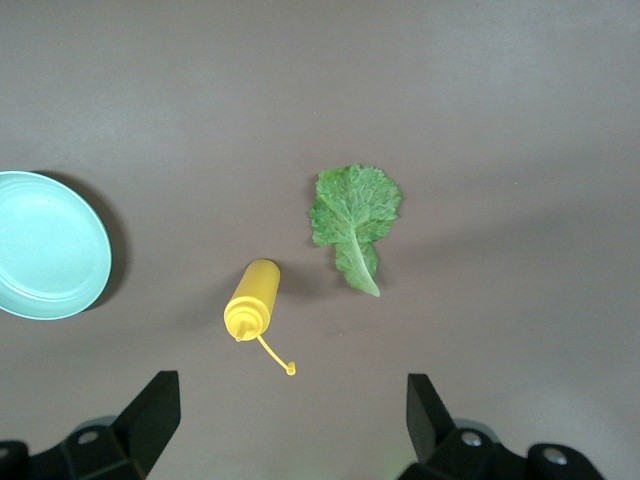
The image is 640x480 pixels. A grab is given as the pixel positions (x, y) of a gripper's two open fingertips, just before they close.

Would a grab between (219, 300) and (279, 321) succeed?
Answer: Yes

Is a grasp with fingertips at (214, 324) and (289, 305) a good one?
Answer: Yes

